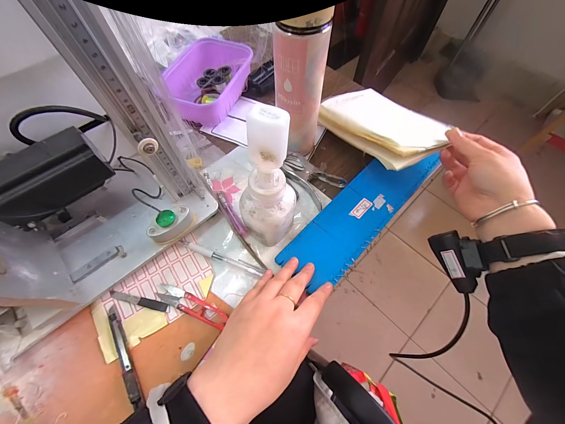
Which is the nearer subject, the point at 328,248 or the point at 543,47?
the point at 328,248

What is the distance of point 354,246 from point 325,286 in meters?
0.07

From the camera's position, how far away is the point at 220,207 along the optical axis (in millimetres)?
358

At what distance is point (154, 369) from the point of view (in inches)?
10.91

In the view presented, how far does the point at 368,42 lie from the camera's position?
0.82 meters

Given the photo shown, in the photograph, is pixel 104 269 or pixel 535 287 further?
pixel 104 269

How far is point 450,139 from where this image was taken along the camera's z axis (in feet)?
1.06

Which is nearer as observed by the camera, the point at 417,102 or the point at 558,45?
the point at 558,45

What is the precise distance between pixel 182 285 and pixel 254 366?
15.6 cm

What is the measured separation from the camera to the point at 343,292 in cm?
95.8

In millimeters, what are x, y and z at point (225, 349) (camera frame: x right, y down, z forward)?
(-52, 127, 225)

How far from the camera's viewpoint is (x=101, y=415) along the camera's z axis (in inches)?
10.14

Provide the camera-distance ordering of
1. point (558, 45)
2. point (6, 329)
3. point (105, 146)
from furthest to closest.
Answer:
point (558, 45), point (105, 146), point (6, 329)

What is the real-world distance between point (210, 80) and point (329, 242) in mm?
373

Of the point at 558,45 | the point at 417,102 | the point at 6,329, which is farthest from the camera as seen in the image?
the point at 417,102

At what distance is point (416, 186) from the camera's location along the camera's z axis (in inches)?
14.77

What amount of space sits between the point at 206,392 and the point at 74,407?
18.7 centimetres

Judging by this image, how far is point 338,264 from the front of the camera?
32.4 centimetres

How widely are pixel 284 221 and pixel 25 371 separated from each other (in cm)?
34.2

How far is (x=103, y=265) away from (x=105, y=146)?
169 millimetres

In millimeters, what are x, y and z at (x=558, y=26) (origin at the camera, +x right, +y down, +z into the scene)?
(1178, -792, 1044)

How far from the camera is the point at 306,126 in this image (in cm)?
35.6

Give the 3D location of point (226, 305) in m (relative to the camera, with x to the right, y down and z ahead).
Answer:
(-0.072, 0.118, 0.311)
